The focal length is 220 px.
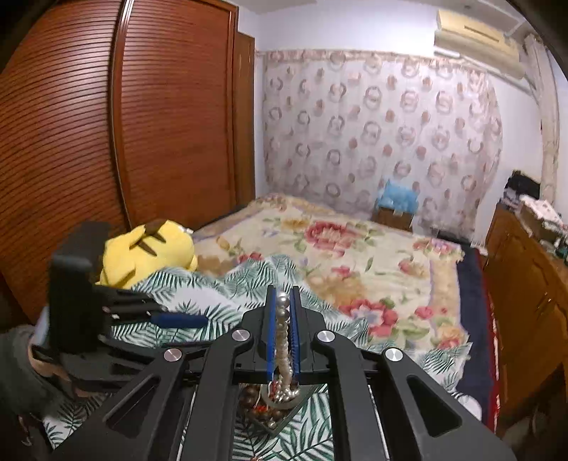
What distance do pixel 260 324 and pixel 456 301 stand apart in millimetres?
980

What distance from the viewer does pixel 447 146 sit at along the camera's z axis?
1.320 m

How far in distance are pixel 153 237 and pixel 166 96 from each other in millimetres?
658

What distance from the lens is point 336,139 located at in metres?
1.815

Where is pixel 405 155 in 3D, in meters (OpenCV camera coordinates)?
(1.060, -0.723, 1.576)

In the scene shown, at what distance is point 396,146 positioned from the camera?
62.34 inches

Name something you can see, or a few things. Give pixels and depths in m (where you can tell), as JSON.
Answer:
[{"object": "pearl necklace", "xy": [282, 340]}, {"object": "wooden wardrobe", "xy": [106, 124]}, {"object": "yellow plush toy", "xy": [149, 249], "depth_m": 0.660}]

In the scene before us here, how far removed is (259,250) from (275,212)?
1.229 feet

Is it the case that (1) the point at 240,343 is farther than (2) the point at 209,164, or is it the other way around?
(2) the point at 209,164

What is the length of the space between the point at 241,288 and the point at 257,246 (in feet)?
1.324

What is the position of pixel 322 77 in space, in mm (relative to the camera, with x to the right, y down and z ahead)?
(358, -1483, 1577)

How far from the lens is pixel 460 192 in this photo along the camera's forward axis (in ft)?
4.560

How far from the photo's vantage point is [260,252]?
100.7 cm

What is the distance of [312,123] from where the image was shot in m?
1.842

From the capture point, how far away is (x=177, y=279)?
424mm

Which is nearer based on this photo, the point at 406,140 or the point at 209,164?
the point at 209,164

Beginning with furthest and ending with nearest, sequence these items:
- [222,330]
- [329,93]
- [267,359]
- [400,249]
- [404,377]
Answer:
[329,93] > [400,249] > [222,330] > [267,359] > [404,377]

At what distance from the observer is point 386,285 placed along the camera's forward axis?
80.4cm
